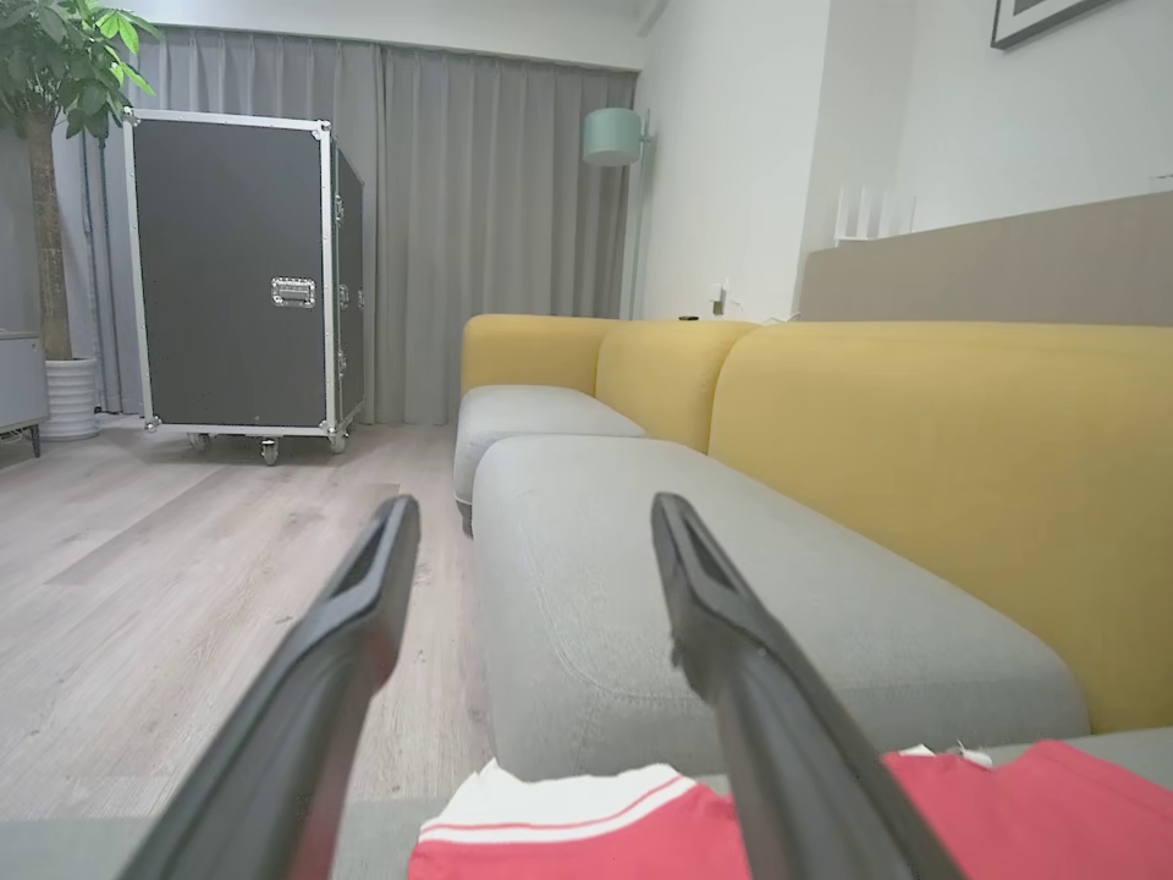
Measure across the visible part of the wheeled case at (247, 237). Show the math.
Real size ≈ 118.0 cm
Endpoints: (240, 116), (261, 437)
Size in the image = sqrt((261 - 240)^2 + (437 - 116)^2) = 322 px
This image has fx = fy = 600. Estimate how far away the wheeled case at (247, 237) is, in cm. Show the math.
Distance from the camera = focal length * real size / size in the image = 600 * 118.0 / 322 = 219.9 cm
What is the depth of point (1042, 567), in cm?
67.1
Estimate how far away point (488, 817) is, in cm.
32.9
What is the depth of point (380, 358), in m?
3.452
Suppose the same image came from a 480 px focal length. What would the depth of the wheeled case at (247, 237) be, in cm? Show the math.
Distance from the camera = focal length * real size / size in the image = 480 * 118.0 / 322 = 175.9 cm
